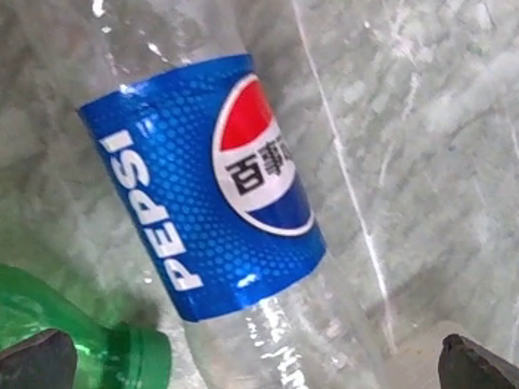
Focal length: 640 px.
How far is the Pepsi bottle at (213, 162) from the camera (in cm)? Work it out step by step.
True size ≈ 5.4 cm
Edges: (126, 207), (279, 129)
Size in pixels = √((279 - 126)² + (207 - 129)²) = 172 px
Distance = focal length · true size / size in pixels = 640 · 5.4 / 172 = 20.1 cm
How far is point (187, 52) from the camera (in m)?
0.186
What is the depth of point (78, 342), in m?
0.217
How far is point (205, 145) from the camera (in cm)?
18.8
